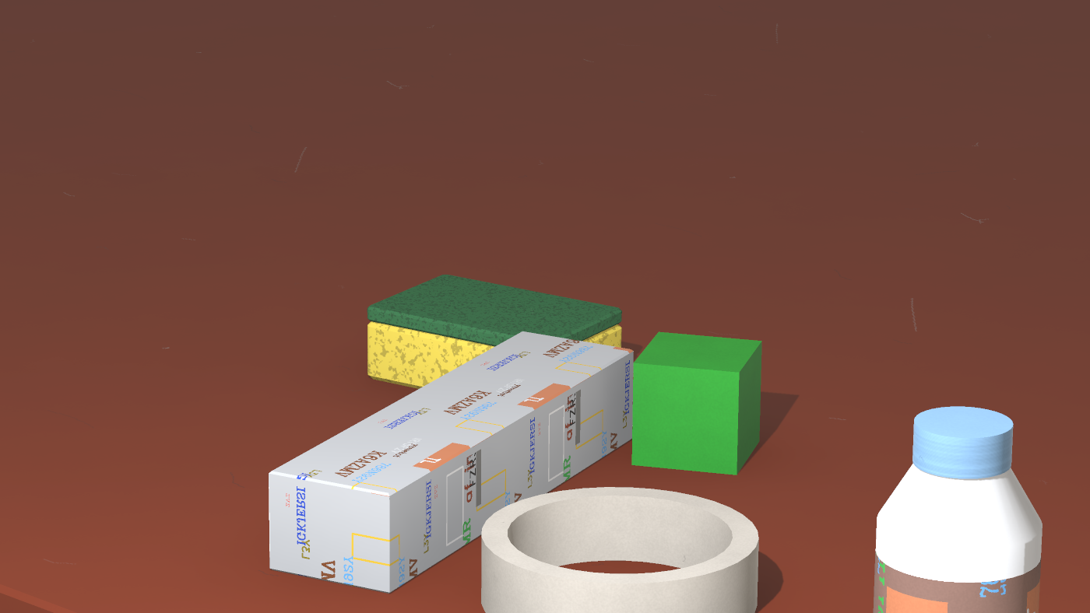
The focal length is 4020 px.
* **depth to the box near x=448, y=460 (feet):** 4.6
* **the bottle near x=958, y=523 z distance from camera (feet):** 4.0
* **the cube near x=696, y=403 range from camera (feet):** 4.9
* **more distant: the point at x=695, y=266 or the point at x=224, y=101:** point at x=224, y=101
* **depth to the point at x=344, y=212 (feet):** 6.0
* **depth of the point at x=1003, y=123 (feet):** 6.5
